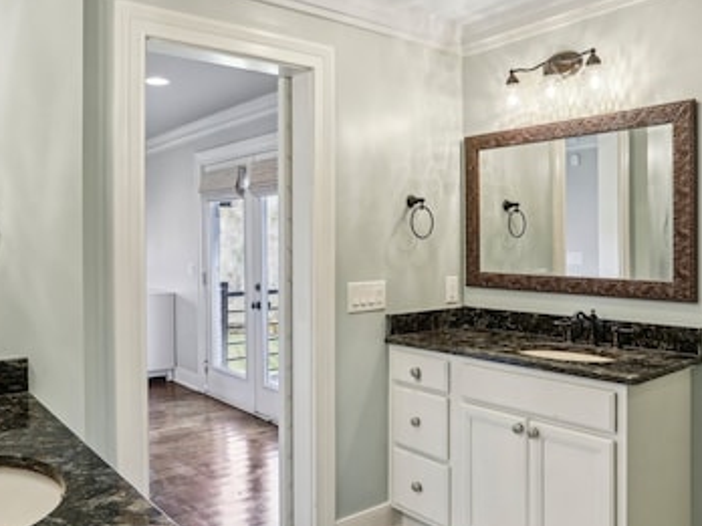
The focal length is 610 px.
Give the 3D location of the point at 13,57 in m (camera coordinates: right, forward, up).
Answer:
(-0.99, 1.68, 0.60)

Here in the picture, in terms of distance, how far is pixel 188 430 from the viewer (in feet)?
14.4

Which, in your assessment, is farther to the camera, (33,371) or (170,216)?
(170,216)

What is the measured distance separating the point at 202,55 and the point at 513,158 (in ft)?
4.99

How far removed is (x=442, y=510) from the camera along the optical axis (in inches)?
104

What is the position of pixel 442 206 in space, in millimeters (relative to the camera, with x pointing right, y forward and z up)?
(440, 3072, 281)

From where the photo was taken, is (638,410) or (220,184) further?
(220,184)

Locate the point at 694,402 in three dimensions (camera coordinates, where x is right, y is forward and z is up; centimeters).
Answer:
(127, 243, -52)

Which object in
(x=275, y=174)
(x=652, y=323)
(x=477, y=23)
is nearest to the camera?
(x=652, y=323)

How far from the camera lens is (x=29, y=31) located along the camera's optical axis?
1.71 metres

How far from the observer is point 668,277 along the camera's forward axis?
8.14ft

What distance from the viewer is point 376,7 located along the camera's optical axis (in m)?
2.73

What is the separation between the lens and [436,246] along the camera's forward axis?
9.98ft

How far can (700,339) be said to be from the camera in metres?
2.40

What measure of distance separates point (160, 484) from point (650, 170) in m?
2.87

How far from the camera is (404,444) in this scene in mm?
2792

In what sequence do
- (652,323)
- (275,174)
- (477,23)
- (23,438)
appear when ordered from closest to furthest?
1. (23,438)
2. (652,323)
3. (477,23)
4. (275,174)

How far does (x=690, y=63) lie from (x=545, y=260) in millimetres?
959

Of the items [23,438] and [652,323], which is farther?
[652,323]

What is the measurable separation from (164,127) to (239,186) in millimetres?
1132

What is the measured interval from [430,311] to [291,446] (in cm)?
91

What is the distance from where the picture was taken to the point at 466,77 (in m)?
3.16

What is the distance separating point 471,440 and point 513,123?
147 cm
